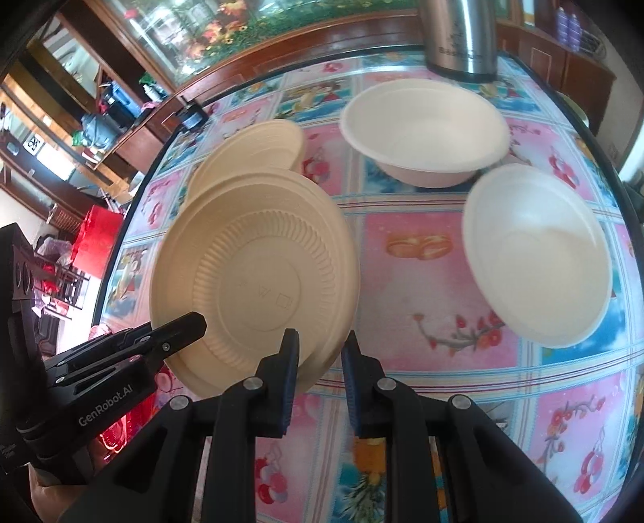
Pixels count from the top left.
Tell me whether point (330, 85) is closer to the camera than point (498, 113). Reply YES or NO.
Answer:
NO.
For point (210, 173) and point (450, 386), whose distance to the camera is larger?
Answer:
Point (210, 173).
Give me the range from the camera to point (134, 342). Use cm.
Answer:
12.7 centimetres.
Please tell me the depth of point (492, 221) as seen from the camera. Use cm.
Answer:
14.2 centimetres.
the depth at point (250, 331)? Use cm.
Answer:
16.4 centimetres.
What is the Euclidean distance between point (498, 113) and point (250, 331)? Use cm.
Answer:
27.2 centimetres.
